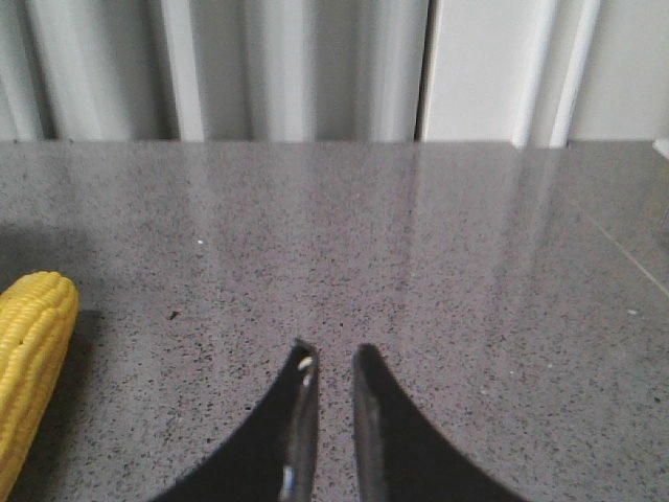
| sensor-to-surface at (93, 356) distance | 11.9 inches |
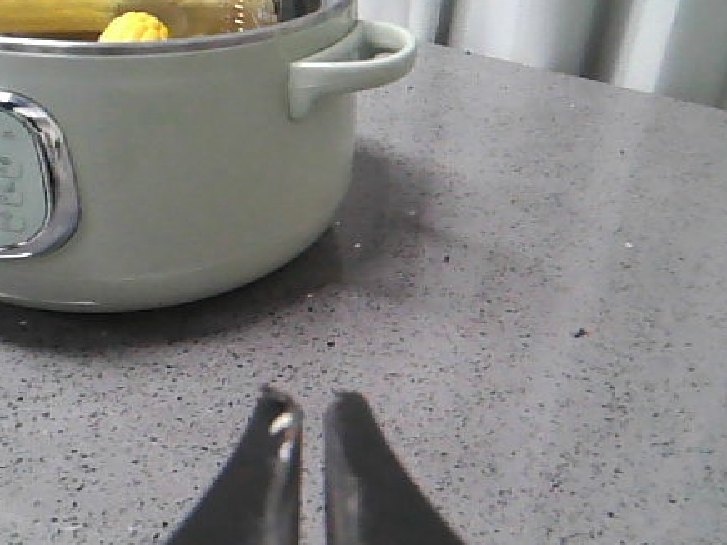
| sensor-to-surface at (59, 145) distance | 11.7 inches |
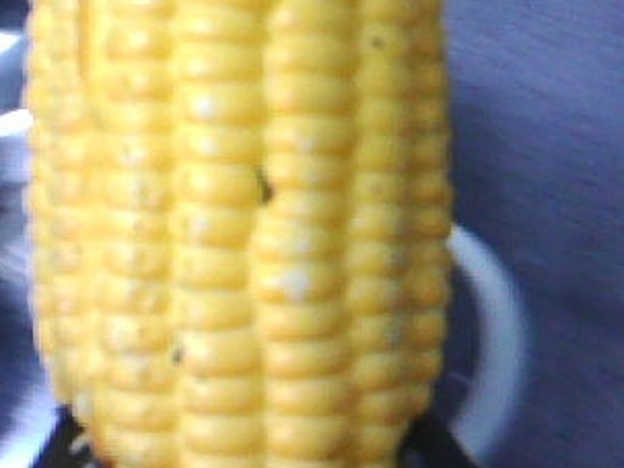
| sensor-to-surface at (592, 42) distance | 16.0 inches |
